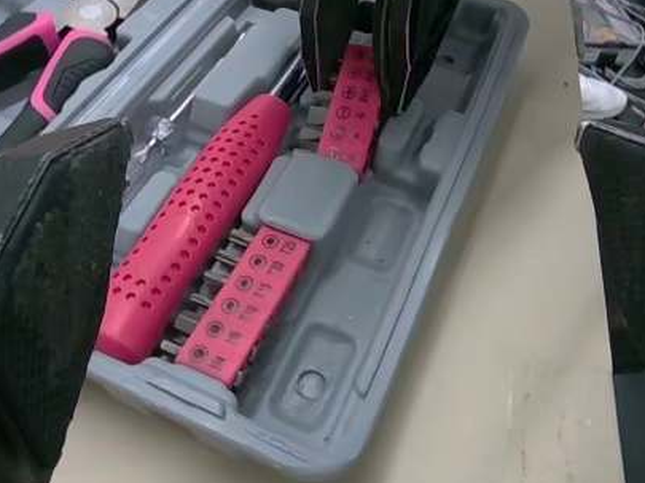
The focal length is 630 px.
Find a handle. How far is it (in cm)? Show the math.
Pixel: (183, 235)
Edges: (163, 208), (218, 243)
Span in pixels = √((218 - 163)² + (243 - 208)²) = 65 px
True span ≈ 1.9 cm
Depth = focal length · true span / span in pixels = 630 · 1.9 / 65 = 18.4 cm
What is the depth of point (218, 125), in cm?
22.1
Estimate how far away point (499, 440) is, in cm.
16.8
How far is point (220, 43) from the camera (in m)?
0.247
